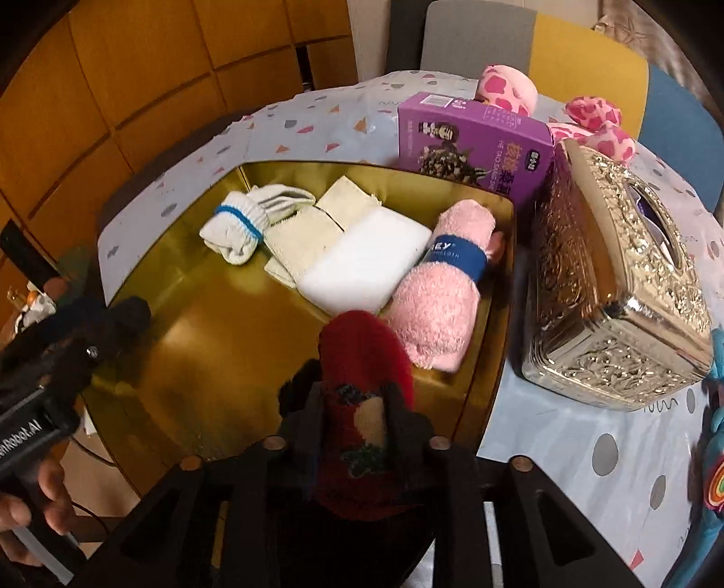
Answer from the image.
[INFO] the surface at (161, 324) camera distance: 21 cm
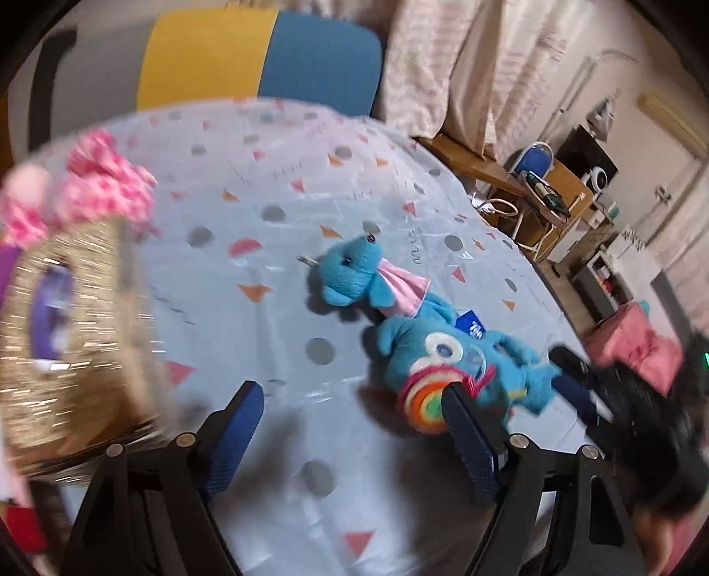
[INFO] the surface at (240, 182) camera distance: 38 cm
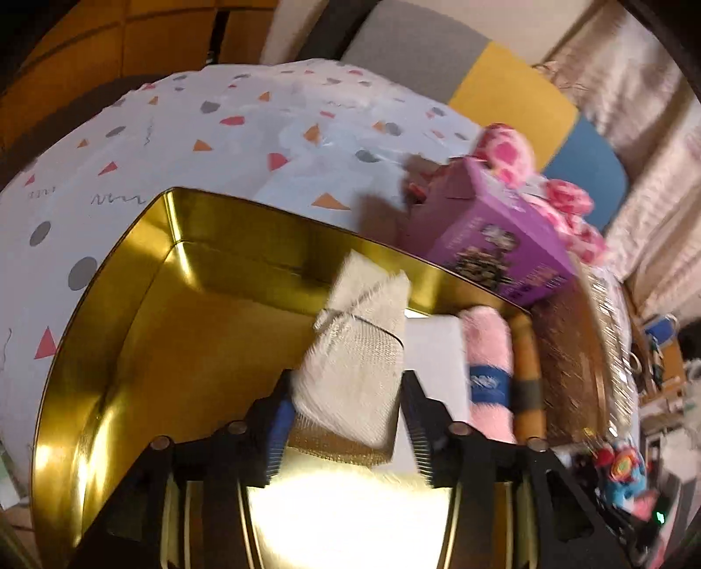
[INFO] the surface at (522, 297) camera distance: 19 cm
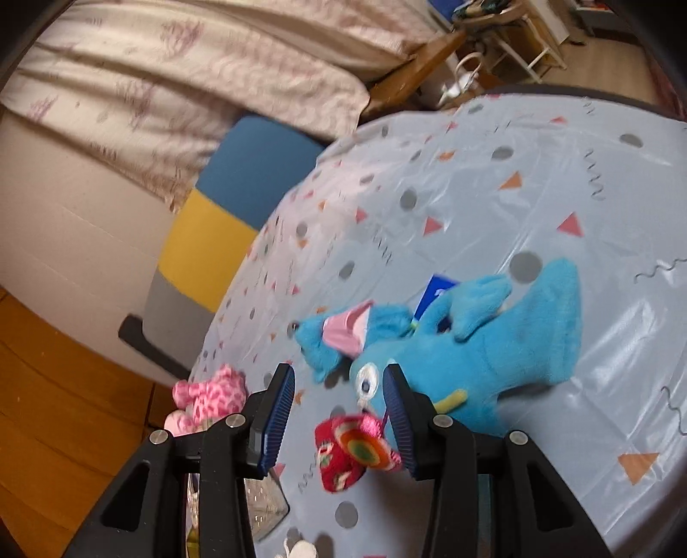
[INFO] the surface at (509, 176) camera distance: 22 cm
